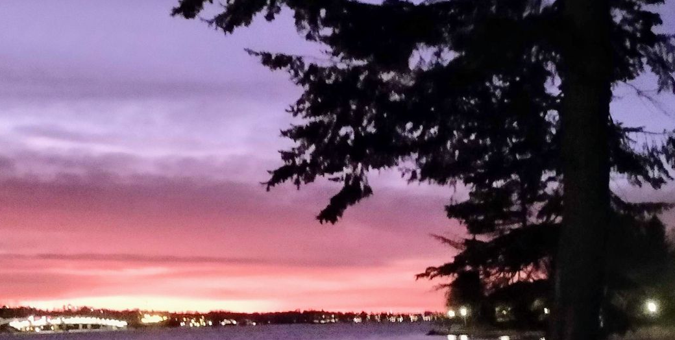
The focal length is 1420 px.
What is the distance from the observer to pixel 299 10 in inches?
645

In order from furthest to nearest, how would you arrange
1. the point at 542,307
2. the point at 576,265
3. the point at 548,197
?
the point at 542,307
the point at 548,197
the point at 576,265

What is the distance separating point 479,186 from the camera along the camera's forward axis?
23870mm

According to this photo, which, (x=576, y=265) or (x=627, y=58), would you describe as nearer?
(x=576, y=265)

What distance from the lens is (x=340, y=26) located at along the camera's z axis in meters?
16.4

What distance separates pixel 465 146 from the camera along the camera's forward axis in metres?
18.7

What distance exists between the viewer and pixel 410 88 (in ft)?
56.9

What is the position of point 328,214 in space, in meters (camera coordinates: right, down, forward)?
(-0.12, 0.60, 19.04)

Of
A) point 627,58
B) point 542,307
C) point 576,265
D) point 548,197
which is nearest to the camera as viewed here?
point 576,265

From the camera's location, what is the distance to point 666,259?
5935cm

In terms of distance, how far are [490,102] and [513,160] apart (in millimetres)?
3453

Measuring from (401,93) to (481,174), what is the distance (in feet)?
14.5

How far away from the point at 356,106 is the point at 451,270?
60.1 ft

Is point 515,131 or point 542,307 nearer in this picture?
point 515,131

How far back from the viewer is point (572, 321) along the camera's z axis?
15073mm

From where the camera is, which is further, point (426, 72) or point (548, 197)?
point (548, 197)

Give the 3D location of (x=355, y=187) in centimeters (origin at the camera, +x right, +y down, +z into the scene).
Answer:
(24, 23, 1887)

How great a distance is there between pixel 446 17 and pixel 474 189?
9367 mm

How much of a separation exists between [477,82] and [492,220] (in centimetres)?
1946

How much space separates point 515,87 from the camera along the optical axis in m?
17.0

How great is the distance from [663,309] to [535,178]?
55.6 metres

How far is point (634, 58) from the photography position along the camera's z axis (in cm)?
1782

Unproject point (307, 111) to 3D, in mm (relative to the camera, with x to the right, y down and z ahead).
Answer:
(-387, -768, 18643)
